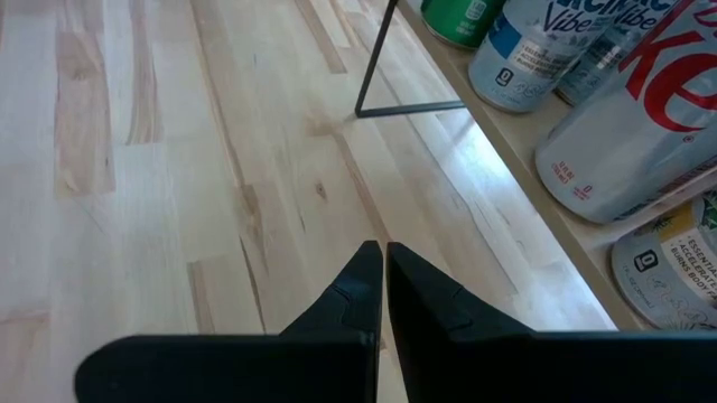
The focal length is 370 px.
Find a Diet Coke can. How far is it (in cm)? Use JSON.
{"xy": [631, 146], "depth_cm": 16.5}
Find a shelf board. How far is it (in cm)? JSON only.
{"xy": [517, 132], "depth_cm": 23.9}
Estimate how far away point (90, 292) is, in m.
0.258
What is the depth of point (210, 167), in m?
0.340
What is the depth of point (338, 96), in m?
0.437
